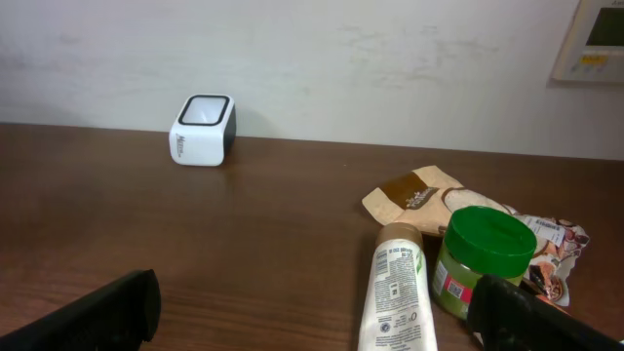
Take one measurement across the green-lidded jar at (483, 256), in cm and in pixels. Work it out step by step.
Real size ≈ 10.1 cm
Opposite edges: (459, 317), (501, 212)
Size in pixels = √((501 − 459)² + (317 − 212)²) = 113 px
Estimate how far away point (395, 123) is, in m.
0.600
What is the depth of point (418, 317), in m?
0.240
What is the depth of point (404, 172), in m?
0.529
